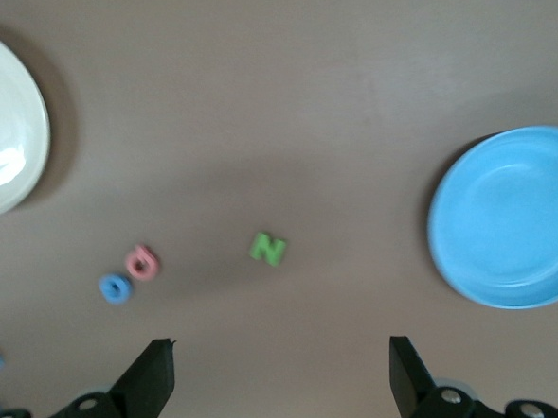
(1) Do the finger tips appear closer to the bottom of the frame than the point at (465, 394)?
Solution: no
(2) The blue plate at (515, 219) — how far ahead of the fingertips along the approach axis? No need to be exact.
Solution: approximately 238 millimetres
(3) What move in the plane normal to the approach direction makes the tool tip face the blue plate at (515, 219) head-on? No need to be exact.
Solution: right 244 millimetres / up 22 millimetres
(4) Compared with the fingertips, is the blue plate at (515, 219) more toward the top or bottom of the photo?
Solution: top
